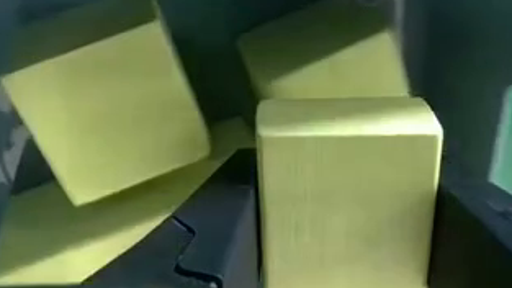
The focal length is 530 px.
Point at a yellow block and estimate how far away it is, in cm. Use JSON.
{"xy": [97, 85], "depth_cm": 10.8}
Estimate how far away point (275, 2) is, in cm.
13.4
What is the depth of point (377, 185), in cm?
8.5
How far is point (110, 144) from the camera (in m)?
0.114
